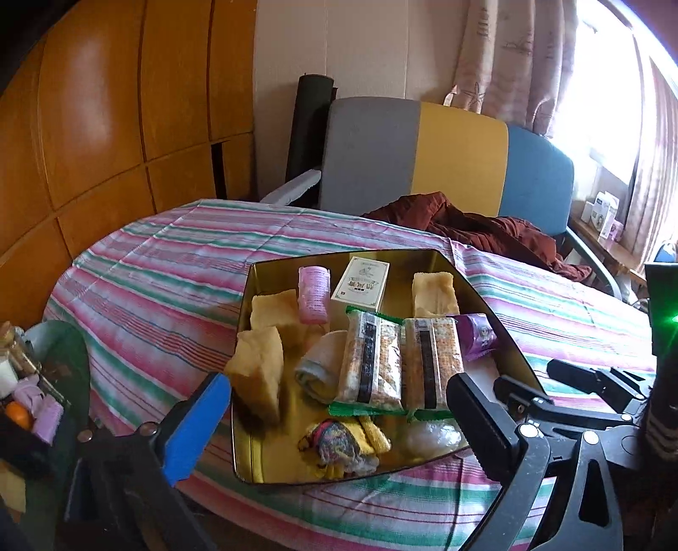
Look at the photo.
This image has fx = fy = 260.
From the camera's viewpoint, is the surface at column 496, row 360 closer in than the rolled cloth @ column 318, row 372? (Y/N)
N.
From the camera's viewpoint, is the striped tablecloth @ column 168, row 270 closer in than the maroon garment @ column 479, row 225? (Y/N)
Y.
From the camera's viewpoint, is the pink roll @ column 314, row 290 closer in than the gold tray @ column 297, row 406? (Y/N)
N.
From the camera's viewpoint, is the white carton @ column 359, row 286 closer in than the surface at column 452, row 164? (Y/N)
Y.
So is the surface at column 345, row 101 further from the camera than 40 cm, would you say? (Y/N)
Y.
